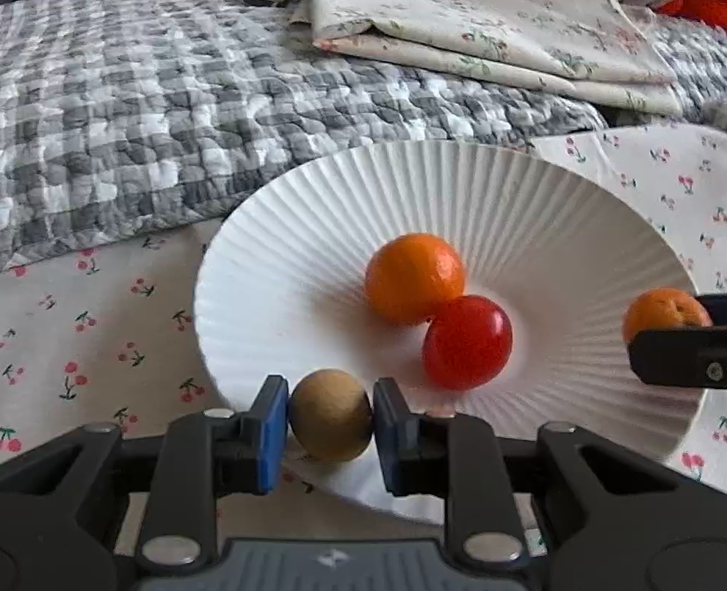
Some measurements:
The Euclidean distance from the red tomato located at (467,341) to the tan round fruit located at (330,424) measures 0.087 m.
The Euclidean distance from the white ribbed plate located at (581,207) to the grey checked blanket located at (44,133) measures 0.302 m.
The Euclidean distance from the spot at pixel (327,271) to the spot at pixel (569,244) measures 0.121 m.
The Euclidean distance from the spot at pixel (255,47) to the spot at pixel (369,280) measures 0.219 m.
